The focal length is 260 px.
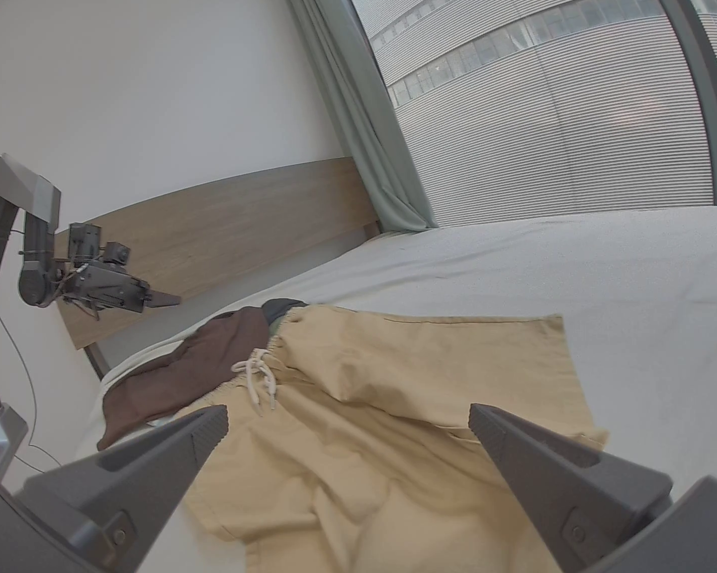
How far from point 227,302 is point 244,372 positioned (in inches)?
25.45

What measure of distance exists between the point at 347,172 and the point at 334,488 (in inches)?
53.63

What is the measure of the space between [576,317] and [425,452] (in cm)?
28.1

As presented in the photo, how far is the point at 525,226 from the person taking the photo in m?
0.79

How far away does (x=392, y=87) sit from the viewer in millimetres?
1132

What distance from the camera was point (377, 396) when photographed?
0.24 meters

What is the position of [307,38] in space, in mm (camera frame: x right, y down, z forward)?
(-266, -1359, 1070)

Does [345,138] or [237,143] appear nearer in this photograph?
[237,143]

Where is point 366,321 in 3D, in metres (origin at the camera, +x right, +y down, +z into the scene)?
(0.014, 0.061, 0.458)

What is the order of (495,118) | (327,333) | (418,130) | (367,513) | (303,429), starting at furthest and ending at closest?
(418,130)
(495,118)
(327,333)
(303,429)
(367,513)

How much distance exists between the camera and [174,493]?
53 mm

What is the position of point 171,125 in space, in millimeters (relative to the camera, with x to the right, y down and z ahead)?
(-755, -651, 796)

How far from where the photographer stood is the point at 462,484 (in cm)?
16.1

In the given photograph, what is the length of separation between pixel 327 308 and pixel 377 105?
3.519 ft

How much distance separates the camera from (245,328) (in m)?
0.53

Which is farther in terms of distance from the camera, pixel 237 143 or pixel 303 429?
pixel 237 143

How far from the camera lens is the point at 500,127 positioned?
0.91m

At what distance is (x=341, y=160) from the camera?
1285mm

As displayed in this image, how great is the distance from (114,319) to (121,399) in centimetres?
48.4

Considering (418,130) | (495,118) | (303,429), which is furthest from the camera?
(418,130)

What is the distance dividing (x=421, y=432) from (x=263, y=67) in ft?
5.14

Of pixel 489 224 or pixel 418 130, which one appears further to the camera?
pixel 418 130

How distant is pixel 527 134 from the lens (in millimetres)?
853
